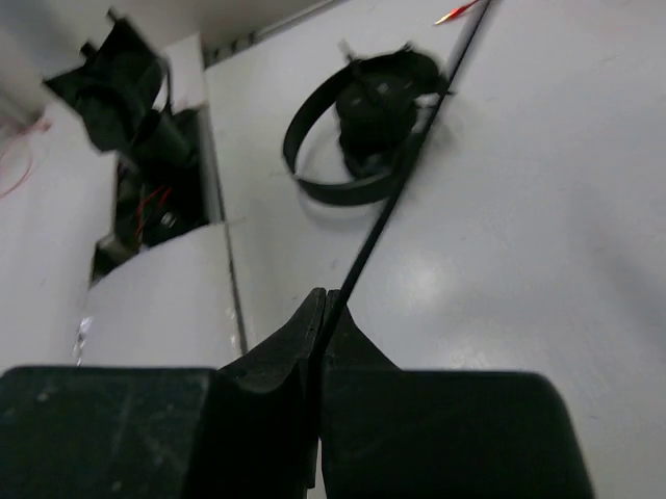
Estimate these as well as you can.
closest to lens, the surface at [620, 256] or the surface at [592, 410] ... the surface at [592, 410]
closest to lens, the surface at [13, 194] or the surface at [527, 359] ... the surface at [527, 359]
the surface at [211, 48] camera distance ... 24.8 inches
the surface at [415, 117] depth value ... 12.9 inches
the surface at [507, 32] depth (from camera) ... 16.3 inches
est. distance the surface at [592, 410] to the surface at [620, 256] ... 4.0 inches
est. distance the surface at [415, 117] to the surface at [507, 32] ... 7.2 inches
